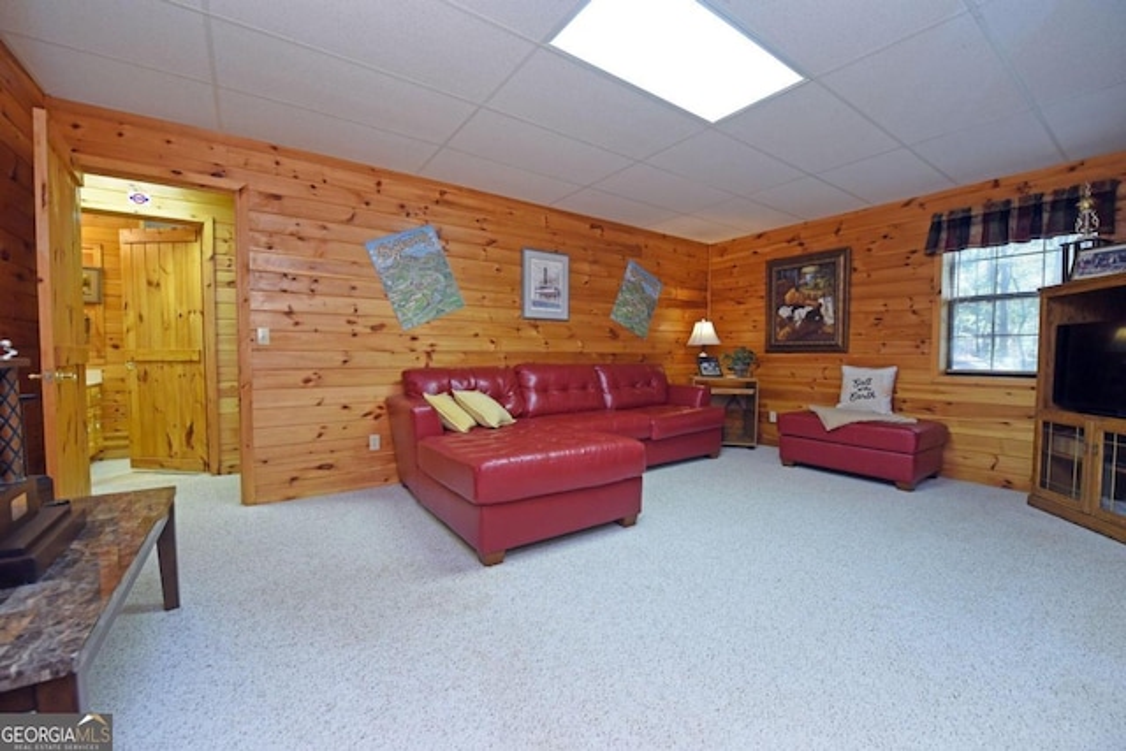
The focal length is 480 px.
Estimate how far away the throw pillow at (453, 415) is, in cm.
300.6
